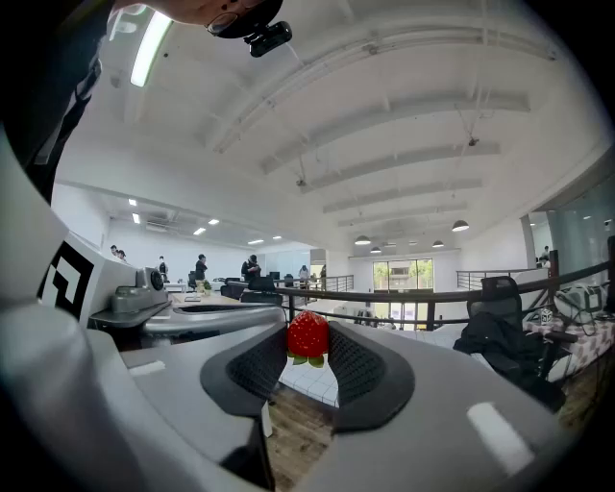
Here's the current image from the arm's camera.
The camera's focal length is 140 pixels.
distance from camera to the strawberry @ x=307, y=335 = 9.3 cm.
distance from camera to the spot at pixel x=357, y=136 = 235.4 cm.
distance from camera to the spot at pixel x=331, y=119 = 196.9 cm.
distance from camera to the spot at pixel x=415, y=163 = 277.3 cm.
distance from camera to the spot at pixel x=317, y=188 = 397.2 cm.
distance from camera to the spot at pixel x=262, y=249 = 630.5 cm.
